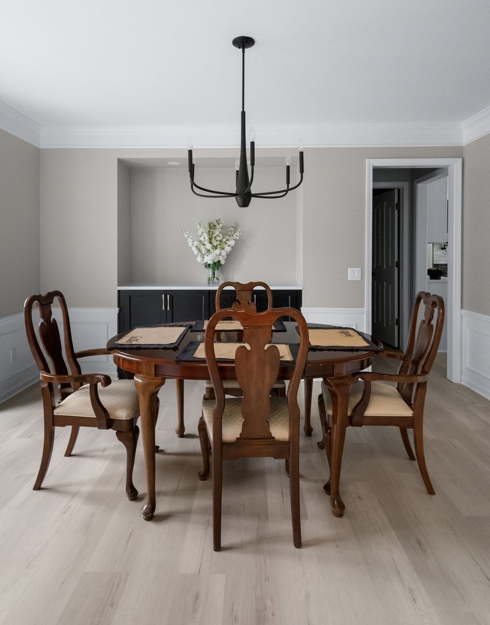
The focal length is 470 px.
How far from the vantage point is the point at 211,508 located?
90.5 inches

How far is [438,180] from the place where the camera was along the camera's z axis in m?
6.20

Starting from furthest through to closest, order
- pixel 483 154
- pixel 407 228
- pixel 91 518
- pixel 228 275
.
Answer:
pixel 407 228, pixel 228 275, pixel 483 154, pixel 91 518

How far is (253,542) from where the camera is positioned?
2.02 meters

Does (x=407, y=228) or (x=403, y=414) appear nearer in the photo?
(x=403, y=414)

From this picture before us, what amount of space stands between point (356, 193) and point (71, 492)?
3.59m

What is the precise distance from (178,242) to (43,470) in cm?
327

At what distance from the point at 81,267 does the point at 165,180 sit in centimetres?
137

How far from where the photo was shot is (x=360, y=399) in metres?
2.45

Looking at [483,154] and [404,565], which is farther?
[483,154]

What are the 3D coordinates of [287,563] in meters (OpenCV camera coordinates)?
(0.17, 1.00, 1.89)

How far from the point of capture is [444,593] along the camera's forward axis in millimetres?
1713

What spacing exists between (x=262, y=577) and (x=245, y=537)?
274 millimetres

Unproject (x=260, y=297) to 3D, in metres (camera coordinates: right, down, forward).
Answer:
(0.16, -0.15, 4.64)

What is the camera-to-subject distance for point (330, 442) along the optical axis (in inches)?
98.6

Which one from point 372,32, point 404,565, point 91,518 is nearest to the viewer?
point 404,565

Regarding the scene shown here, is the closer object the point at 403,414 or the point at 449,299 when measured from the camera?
the point at 403,414

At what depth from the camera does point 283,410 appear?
2.19 metres

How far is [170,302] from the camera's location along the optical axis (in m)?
4.70

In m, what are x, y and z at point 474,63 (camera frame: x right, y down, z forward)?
(1.50, -1.64, 3.06)

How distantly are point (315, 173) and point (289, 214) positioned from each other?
2.39 feet

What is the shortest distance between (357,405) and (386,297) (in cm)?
453

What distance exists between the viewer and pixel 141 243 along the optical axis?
5.29 m
